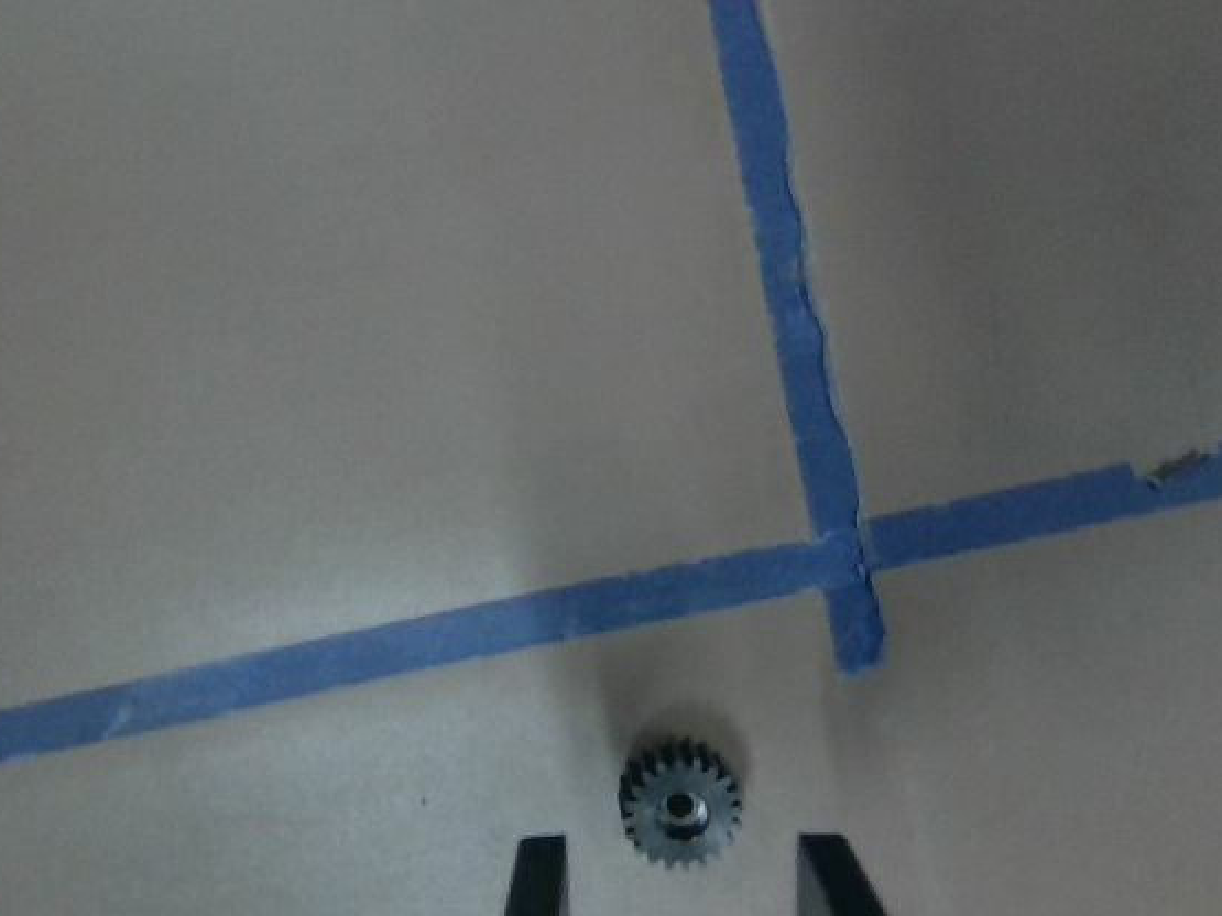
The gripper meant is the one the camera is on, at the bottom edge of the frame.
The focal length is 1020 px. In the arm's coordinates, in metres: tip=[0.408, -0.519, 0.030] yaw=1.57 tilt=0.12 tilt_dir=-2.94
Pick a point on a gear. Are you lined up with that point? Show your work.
Gear: pixel (681, 804)
Spot straight below the gripper: (673, 838)
Gap right in the picture ≈ 0.001 m
Gap up in the picture ≈ 0.006 m
Picture right, in the arm's axes = (cos(yaw), sin(yaw)) = (cos(1.57), sin(1.57)) = (0.001, 1.000)
Picture up, in the arm's axes = (-sin(yaw), cos(yaw)) = (-1.000, 0.001)
Move = gap right * picture right + gap up * picture up = 0.001 * (0.001, 1.000) + 0.006 * (-1.000, 0.001) = (-0.006, 0.001) m
New position = tip + move = (0.408, -0.519) + (-0.006, 0.001) = (0.402, -0.518) m
Length of the move = sqrt((-0.006)^2 + 0.001^2) = 0.006 m
Lined up (within 0.02 m)? 0.006 < 0.02, so yes
